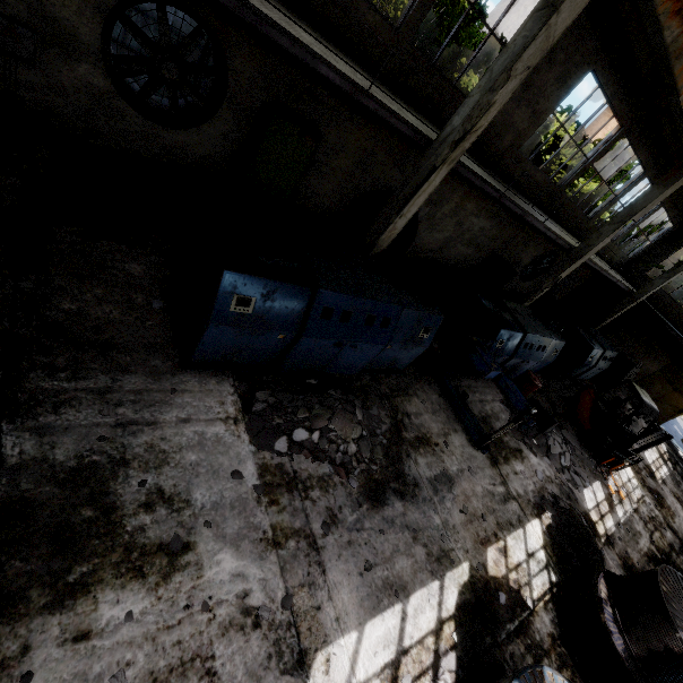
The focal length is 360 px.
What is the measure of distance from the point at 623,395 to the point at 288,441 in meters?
23.2

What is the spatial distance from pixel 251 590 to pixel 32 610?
2.06 metres

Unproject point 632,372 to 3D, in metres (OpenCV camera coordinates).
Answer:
(14.88, 1.61, 18.20)

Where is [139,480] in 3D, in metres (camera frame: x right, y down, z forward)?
(-2.41, 1.66, 4.34)

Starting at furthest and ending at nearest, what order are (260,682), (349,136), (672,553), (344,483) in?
1. (672,553)
2. (349,136)
3. (344,483)
4. (260,682)

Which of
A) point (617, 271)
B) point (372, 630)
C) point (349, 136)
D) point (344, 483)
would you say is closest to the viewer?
point (372, 630)

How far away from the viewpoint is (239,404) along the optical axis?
5778mm

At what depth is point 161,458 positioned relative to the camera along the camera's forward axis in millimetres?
4624

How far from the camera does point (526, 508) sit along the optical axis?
8.42 m

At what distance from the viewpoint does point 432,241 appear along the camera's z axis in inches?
561

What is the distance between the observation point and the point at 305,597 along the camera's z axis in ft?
14.9

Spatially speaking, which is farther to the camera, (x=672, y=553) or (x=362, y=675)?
(x=672, y=553)

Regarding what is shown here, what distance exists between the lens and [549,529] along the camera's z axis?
8393 millimetres

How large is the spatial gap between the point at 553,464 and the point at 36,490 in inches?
466

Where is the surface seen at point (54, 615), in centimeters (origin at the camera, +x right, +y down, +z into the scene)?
(-260, 249, 328)

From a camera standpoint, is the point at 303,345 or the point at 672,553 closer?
the point at 303,345

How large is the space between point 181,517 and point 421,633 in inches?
148

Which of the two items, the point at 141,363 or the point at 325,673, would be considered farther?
the point at 141,363

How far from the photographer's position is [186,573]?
4009 mm

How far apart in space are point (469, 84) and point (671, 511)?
20.5 metres

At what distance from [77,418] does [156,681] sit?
286 centimetres

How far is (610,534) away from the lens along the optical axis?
990 cm

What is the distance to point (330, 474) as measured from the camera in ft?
19.4
